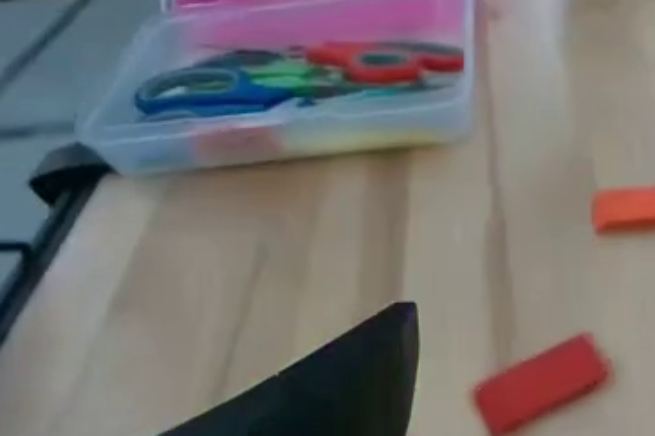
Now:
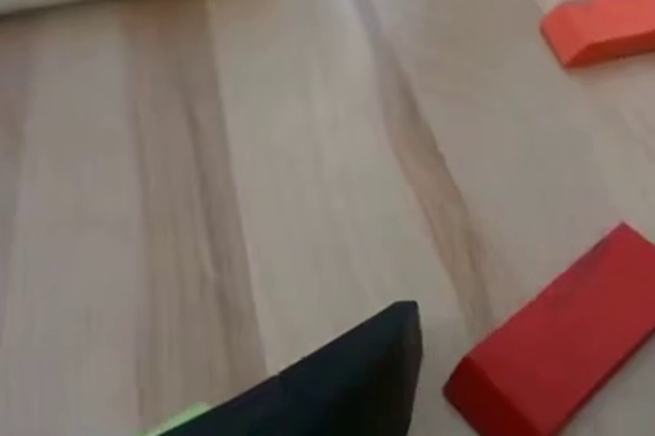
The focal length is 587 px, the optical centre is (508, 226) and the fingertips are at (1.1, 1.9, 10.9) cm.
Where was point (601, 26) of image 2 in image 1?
[623, 209]
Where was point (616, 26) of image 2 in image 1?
[629, 210]
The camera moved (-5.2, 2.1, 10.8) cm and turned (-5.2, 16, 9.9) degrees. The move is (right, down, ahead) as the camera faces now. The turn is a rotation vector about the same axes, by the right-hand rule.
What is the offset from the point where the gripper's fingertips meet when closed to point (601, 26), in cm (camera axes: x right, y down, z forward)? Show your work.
Same point in image 1: (623, 209)
Lens distortion: small
Corrected for the turn = (623, 209) rotated by (5.2, -16, -9.9) degrees = (449, 151)
Shift in x = 449 - 601 = -152 px
Pixels from centre = 449 - 508 = -59 px
Depth = (focal length * move right - pixels from centre * move ahead) / shift = (587 * (-5.2) - (-59) * 10.8) / (-152) = (-3052.4 - (-637.2)) / (-152) = -2415.2 / (-152) = 15.9 cm
Right of the camera = (x - centre x) * depth / focal length = (601 - 508) * 15.9 / 587 = 2.5 cm
Down from the camera = (y - centre y) * depth / focal length = (26 - 226) * 15.9 / 587 = -5.4 cm
From the fingertips = (right, down, depth) - fingertips = (2.5, -5.4, 15.9) - (1.1, 1.9, 10.9) = (1.4, -7.3, 5.0) cm
Is that point where the fingertips would close? no
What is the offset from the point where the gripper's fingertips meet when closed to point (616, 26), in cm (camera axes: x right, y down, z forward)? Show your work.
Same point in image 1: (629, 210)
Lens distortion: small
Corrected for the turn = (629, 210) rotated by (5.2, -16, -9.9) degrees = (455, 151)
Shift in x = 455 - 616 = -161 px
Pixels from centre = 455 - 508 = -53 px
Depth = (focal length * move right - pixels from centre * move ahead) / shift = (587 * (-5.2) - (-53) * 10.8) / (-161) = (-3052.4 - (-572.4)) / (-161) = -2480 / (-161) = 15.4 cm
Right of the camera = (x - centre x) * depth / focal length = (616 - 508) * 15.4 / 587 = 2.8 cm
Down from the camera = (y - centre y) * depth / focal length = (26 - 226) * 15.4 / 587 = -5.2 cm
From the fingertips = (right, down, depth) - fingertips = (2.8, -5.2, 15.4) - (1.1, 1.9, 10.9) = (1.7, -7.1, 4.5) cm
Is that point where the fingertips would close? no
